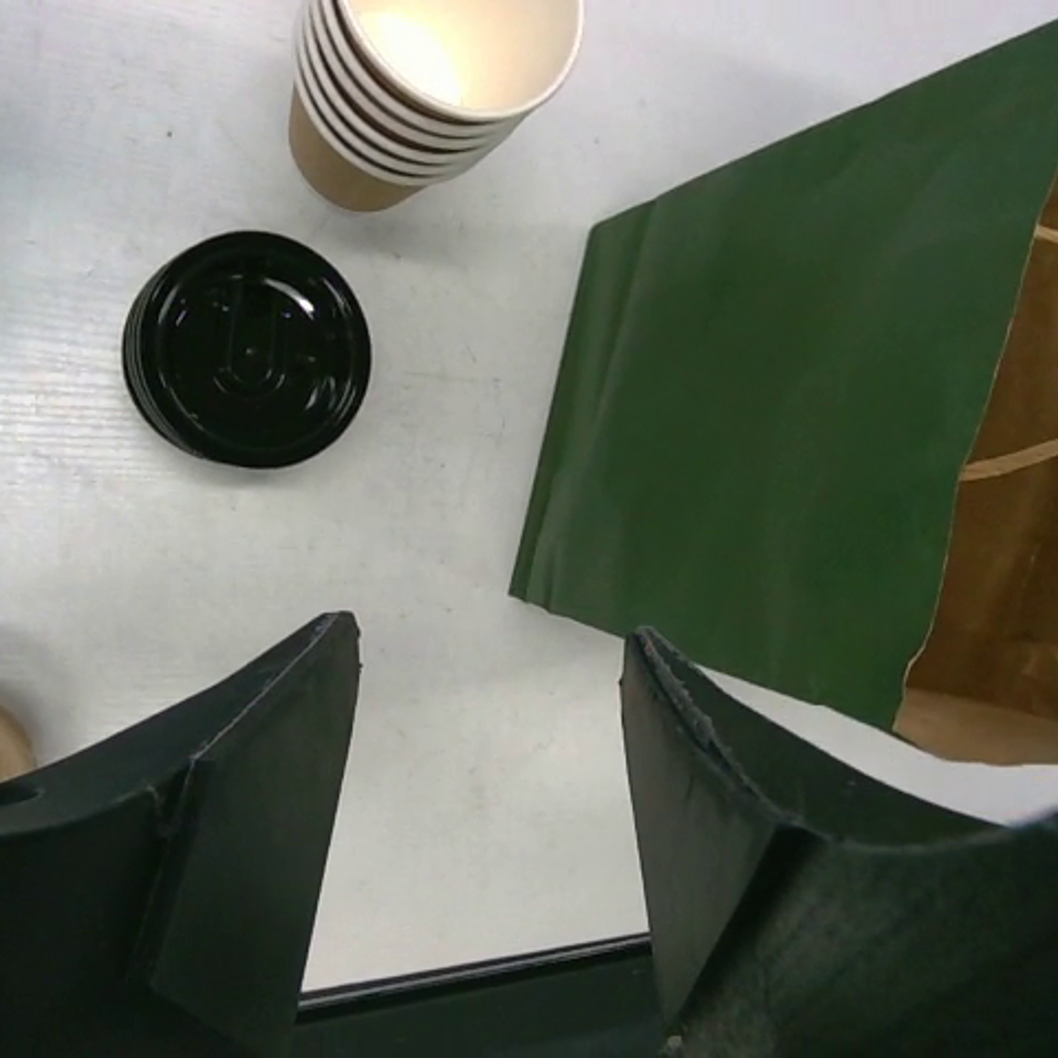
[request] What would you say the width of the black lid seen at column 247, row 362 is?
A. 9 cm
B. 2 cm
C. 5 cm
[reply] A
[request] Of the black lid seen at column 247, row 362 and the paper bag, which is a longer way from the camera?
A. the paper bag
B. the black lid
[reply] B
